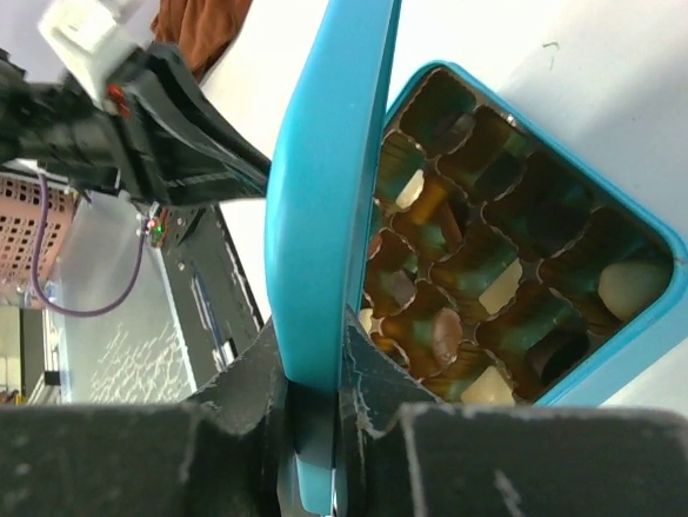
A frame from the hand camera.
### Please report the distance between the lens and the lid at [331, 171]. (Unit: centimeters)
7.3 centimeters

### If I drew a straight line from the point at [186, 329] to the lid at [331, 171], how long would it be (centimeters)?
51.7 centimeters

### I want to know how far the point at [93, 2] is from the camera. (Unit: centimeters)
27.3 centimeters

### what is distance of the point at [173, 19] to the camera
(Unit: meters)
0.640 meters

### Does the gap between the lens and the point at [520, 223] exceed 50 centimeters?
no

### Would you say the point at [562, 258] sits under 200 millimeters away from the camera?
no

